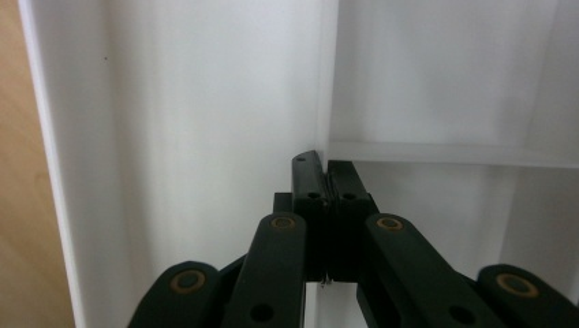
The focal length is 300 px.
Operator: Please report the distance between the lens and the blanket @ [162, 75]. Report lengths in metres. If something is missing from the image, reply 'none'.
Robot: none
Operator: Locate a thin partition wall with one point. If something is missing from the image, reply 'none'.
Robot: [327, 75]
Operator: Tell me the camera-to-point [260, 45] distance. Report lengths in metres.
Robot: 0.111
